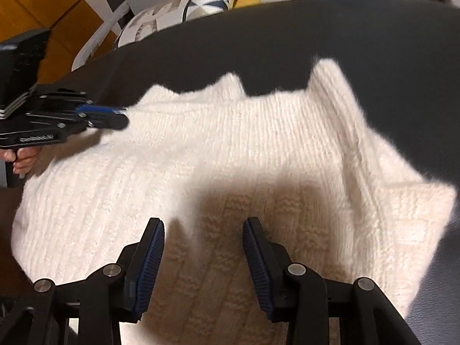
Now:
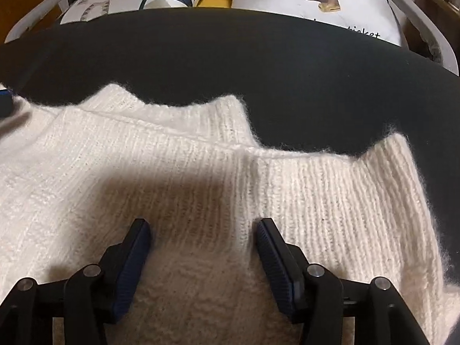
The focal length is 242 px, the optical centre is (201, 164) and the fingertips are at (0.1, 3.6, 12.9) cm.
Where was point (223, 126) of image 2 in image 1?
[223, 92]
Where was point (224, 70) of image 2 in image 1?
[245, 58]
